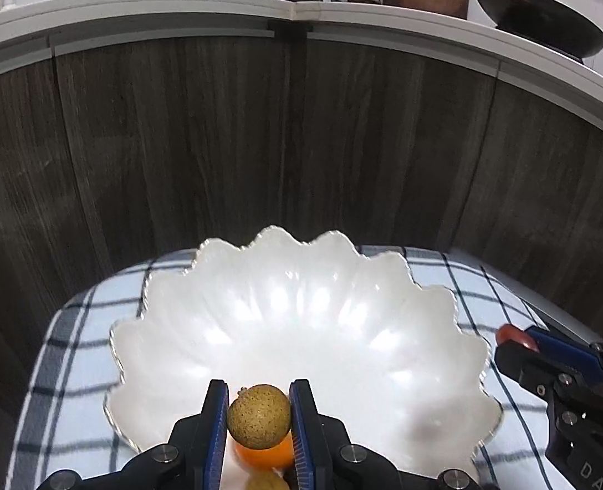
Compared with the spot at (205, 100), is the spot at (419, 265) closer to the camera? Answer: yes
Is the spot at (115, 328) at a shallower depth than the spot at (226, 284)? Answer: yes
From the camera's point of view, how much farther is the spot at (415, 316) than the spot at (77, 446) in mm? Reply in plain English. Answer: The spot at (415, 316) sits 118 mm further back.
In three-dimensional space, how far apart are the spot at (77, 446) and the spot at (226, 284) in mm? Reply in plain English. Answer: It comes to 191 mm.
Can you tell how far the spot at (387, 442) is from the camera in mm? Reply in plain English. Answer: It's about 222 mm away.
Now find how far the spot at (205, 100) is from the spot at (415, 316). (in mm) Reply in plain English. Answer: They're about 438 mm apart.
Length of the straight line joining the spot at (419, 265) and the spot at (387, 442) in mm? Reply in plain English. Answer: Somewhere around 251 mm.
